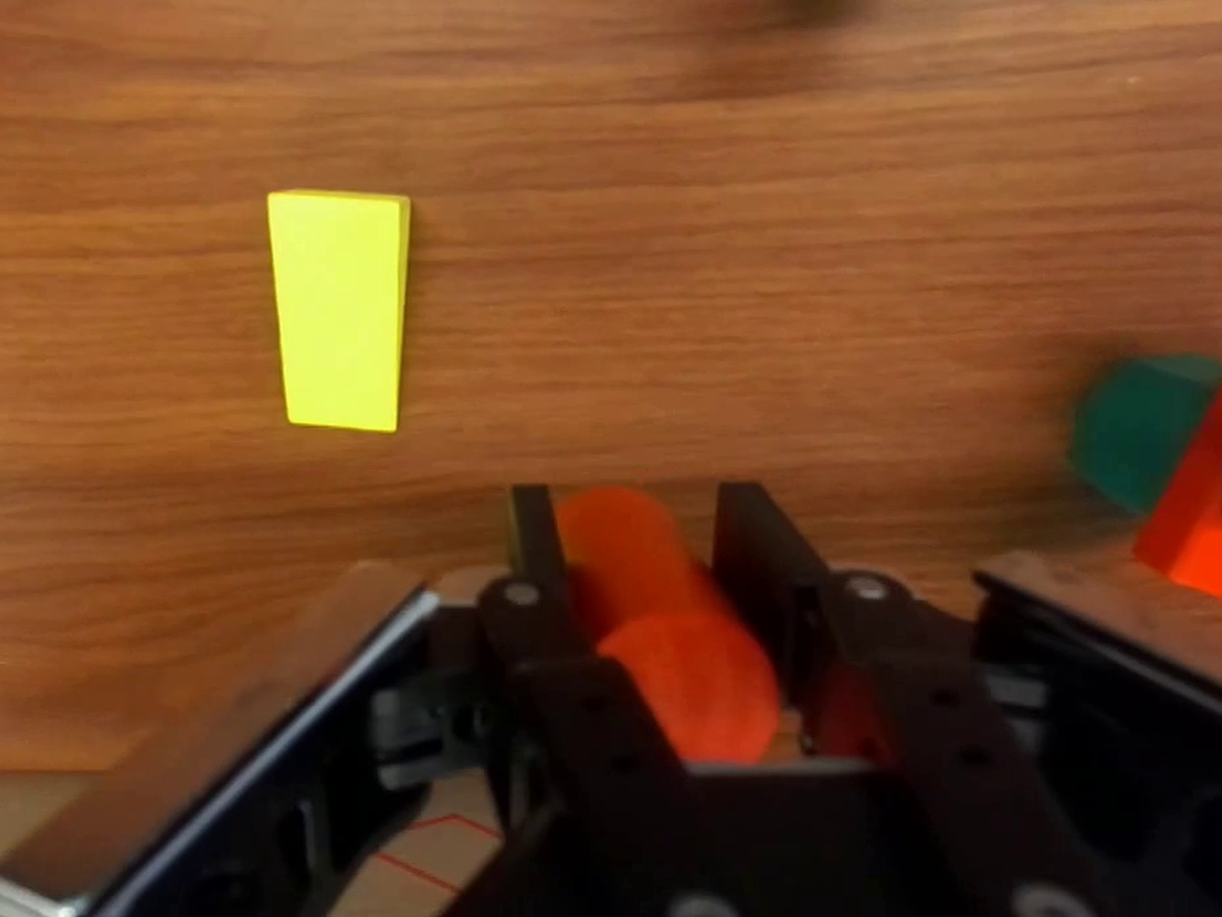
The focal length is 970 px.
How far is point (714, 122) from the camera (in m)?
0.23
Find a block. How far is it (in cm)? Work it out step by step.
Location: (334, 228)
Edge pixels: (277, 306), (403, 314)
Apparent size = sqrt((403 - 277)^2 + (314 - 306)^2) = 126 px
True size: about 3.0 cm
Depth = focal length * true size / apparent size = 970 * 3.0 / 126 = 23.1 cm
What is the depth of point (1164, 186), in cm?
23.0
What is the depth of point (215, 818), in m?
0.09
